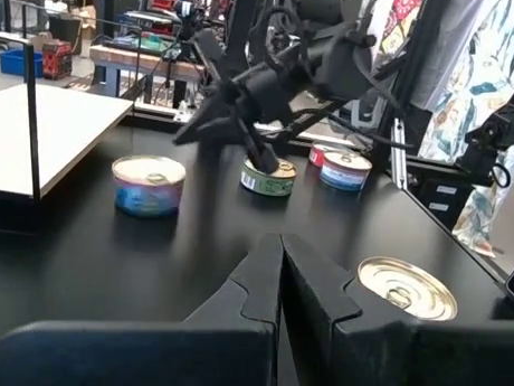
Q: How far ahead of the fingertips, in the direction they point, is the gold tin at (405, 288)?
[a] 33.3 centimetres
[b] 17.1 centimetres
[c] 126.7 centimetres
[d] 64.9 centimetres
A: b
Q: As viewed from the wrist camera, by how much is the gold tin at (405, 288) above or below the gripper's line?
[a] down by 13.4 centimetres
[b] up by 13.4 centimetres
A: a
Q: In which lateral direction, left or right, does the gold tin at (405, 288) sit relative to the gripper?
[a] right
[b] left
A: a
